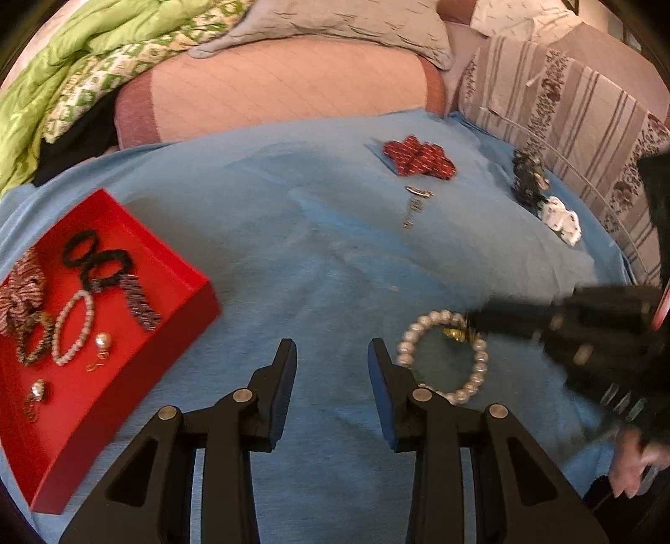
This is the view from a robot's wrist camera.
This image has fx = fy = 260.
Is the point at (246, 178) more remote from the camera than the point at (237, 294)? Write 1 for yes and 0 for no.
1
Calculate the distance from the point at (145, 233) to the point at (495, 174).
49.7 cm
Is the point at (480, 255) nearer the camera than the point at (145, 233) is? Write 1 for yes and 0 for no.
0
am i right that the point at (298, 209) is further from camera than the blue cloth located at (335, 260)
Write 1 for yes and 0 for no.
1
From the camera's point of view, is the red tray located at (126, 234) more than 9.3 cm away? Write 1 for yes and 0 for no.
1
